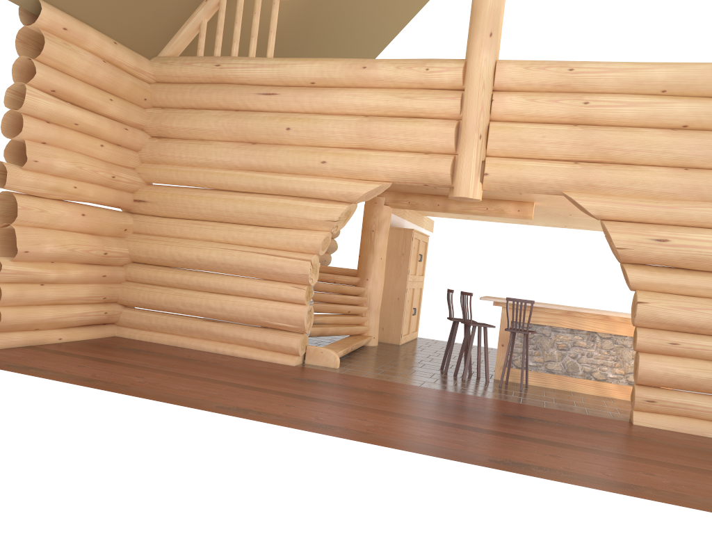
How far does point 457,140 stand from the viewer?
27.7ft

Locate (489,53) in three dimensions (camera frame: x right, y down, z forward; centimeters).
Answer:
(176, -283, 816)

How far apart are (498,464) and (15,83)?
23.1 ft

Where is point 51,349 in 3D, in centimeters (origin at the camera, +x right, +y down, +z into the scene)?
(-397, 107, 804)

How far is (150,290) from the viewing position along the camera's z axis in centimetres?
961

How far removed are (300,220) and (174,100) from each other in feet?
9.44

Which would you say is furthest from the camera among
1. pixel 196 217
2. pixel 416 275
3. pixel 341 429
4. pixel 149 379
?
pixel 416 275

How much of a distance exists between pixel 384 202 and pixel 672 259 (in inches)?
225

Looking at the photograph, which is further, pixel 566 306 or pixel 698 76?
pixel 566 306

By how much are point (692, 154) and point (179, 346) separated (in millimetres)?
7474

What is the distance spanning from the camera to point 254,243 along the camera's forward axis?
9.25m

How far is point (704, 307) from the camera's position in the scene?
24.1ft

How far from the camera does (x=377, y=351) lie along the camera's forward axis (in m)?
11.3

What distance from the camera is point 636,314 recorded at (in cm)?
757

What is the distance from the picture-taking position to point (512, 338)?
365 inches

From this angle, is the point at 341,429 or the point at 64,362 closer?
the point at 341,429

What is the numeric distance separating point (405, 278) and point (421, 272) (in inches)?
59.2

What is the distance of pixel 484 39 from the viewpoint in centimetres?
814

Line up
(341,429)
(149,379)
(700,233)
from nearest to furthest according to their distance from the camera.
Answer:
(341,429)
(149,379)
(700,233)

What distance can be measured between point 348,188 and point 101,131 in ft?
11.8

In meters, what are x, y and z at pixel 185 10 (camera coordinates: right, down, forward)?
(-2.62, -3.95, 9.52)

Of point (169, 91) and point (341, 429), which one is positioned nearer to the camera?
point (341, 429)

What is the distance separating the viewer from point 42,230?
8128mm
